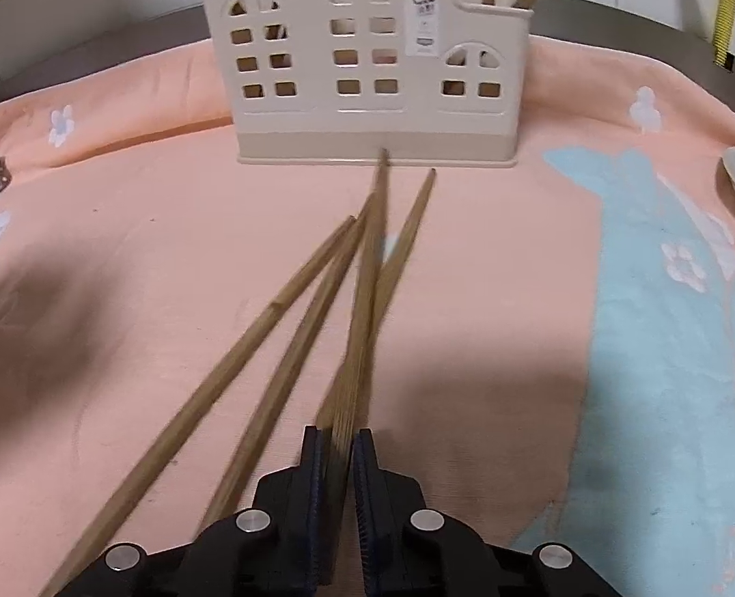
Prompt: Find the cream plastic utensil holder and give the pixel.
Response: [368, 75]

